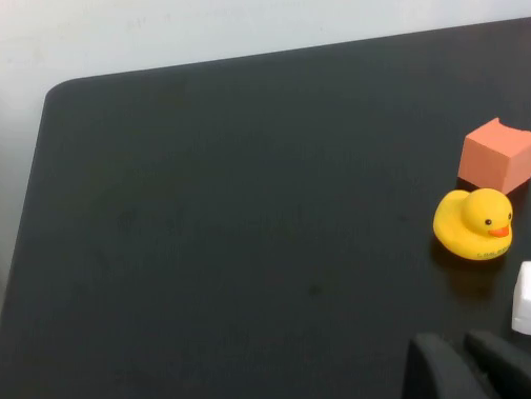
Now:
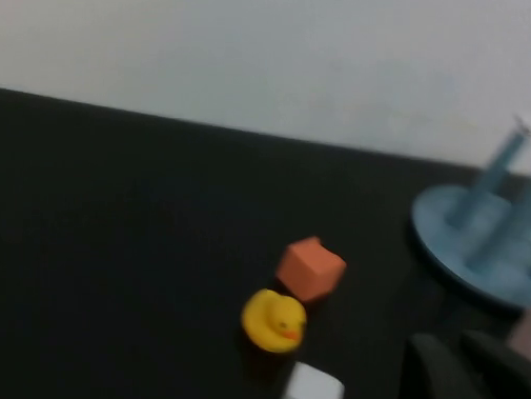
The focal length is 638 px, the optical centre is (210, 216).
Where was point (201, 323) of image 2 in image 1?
[385, 248]
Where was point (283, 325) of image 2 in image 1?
[489, 223]
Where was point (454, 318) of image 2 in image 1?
out of view
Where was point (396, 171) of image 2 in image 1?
out of view
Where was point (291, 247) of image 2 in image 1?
[472, 137]
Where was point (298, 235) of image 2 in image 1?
[469, 127]
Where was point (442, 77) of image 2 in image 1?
out of view
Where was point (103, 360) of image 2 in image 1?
[285, 311]
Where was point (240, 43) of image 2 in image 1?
out of view
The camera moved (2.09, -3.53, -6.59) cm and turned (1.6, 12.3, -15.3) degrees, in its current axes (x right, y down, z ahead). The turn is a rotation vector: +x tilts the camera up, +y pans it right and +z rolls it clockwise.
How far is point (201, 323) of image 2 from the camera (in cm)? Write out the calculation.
In image 1: (385, 248)
Lens distortion: small
Without the rotation = (385, 248) rotated by (-1.6, -12.3, 15.3) degrees = (229, 290)
Parallax in y = 290 − 323 = -33 px
Pixels from centre = 290 − 216 = 74 px
Depth = (focal length × move down − pixels from centre × move ahead) ÷ parallax = (638 × (-3.53) − 74 × (-6.59)) ÷ (-33) = (-2252.14 − (-487.66)) ÷ (-33) = -1764.48 ÷ (-33) = 53.5 cm
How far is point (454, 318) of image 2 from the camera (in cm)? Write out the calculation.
In image 1: out of view, so can't triangulate
Depth ≈ 62.1 cm
